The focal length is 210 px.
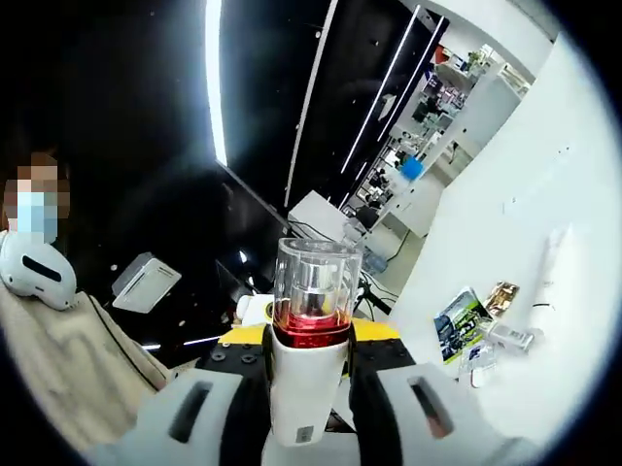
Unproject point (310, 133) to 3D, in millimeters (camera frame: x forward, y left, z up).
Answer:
(3361, -20, 1768)

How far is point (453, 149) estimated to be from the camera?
10.964 feet

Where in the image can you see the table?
(544,175)

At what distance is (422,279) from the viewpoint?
592 millimetres

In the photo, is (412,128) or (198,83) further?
(412,128)

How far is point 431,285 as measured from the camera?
1.650 feet

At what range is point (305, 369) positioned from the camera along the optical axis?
0.284 feet

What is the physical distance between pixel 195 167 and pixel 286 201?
2756mm

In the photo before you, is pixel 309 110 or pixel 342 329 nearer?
pixel 342 329

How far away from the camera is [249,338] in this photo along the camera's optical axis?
8.4 cm

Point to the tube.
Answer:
(550, 262)

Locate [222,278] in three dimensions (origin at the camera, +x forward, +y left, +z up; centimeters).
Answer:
(151.8, 70.4, -37.1)

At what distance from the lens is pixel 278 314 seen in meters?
0.10

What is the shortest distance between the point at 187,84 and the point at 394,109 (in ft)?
17.25

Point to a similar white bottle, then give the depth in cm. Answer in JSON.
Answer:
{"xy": [311, 320], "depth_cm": 9.0}

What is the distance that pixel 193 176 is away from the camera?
206.6cm

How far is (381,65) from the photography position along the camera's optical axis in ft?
9.83

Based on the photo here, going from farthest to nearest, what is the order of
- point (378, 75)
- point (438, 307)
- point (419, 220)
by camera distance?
point (378, 75), point (419, 220), point (438, 307)

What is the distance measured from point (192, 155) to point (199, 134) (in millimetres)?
257

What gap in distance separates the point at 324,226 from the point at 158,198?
3.68m
